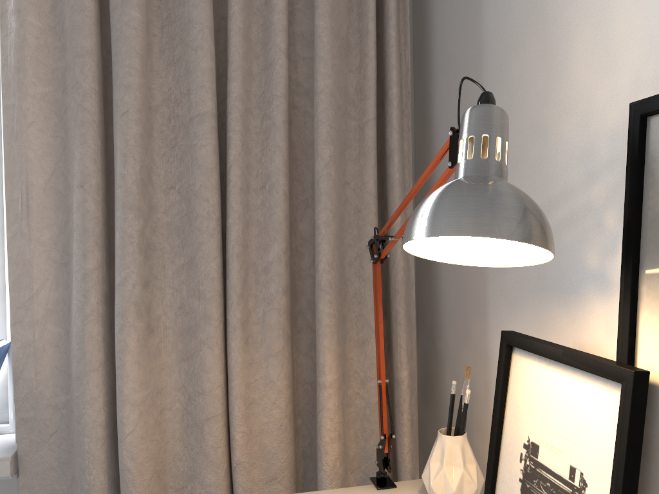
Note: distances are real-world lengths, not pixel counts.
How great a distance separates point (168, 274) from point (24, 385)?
0.36m

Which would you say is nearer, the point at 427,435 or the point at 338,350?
the point at 338,350

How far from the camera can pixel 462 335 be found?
1.16 meters

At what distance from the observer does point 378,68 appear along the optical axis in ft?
4.29

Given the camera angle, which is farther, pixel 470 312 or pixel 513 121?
pixel 470 312

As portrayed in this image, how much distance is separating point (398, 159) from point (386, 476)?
644mm

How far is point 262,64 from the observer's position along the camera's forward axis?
4.01ft

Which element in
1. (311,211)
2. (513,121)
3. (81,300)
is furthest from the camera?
(311,211)

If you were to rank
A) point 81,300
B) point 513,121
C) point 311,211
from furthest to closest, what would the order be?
point 311,211
point 81,300
point 513,121

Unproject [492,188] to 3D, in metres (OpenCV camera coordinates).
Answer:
(0.17, -0.06, 0.59)

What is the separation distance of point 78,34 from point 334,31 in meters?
0.51

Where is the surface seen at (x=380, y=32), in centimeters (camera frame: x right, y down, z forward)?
(12, -48, 130)

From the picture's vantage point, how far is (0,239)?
50.7 inches

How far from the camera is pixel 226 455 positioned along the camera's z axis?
116 cm

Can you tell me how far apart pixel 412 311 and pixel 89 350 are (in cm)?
66

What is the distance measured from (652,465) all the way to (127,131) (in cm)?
99

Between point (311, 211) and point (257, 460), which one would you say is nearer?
point (257, 460)

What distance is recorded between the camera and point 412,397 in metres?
1.22

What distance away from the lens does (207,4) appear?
3.78ft

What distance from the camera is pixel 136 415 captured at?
1.09 meters

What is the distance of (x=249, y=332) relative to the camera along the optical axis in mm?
1185

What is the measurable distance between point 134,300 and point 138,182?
0.75ft

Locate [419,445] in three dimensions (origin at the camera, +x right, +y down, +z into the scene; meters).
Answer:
(0.22, 0.49, 1.40)
